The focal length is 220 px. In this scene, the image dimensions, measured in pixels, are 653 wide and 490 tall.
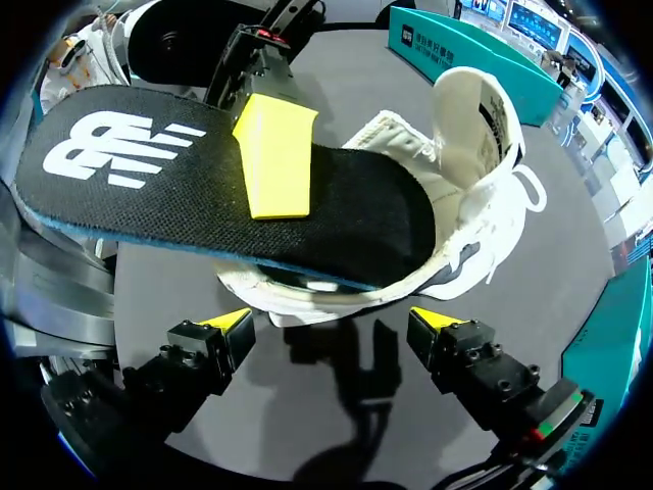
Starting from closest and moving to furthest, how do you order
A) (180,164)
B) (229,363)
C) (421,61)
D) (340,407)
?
1. (180,164)
2. (229,363)
3. (340,407)
4. (421,61)

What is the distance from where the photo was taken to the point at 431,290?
6.43 inches

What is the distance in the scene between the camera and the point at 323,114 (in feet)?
0.940

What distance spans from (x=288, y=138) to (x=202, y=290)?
20.0 cm

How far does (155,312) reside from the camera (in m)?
0.183

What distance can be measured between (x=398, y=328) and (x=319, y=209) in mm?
147

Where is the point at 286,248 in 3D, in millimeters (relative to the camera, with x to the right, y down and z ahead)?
(-14, 4, 64)

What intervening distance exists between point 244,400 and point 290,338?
8.5 cm

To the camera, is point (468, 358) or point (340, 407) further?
point (340, 407)

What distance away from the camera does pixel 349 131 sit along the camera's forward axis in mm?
268

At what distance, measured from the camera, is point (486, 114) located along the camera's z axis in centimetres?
7.0

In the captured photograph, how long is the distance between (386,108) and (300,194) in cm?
30.4

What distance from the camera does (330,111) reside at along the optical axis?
0.950ft

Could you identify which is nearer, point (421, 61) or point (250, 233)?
point (250, 233)

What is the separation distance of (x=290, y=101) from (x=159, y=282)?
26.0 centimetres

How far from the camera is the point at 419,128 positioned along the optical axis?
26.8 cm

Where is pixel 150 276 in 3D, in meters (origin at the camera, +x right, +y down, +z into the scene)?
(-0.231, 0.052, 0.202)

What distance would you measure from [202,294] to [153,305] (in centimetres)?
8.5

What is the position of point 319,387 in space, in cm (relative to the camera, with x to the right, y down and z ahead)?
(-1.0, 13.3, 15.5)

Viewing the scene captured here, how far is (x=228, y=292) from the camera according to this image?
192mm

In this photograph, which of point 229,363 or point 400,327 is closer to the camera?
point 229,363

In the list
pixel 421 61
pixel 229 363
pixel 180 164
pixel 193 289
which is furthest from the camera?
pixel 421 61

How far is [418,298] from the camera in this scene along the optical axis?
0.181 meters
